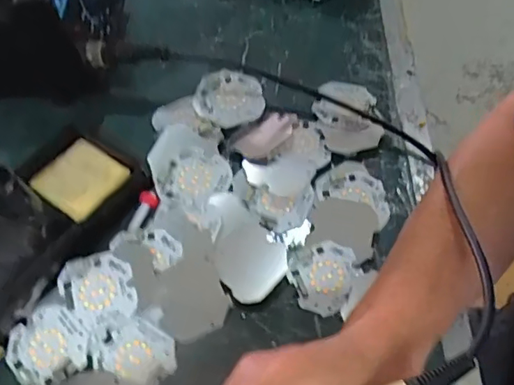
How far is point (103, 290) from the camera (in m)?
0.339
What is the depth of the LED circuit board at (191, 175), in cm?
38.3
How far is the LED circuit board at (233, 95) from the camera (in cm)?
41.5
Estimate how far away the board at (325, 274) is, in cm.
36.0
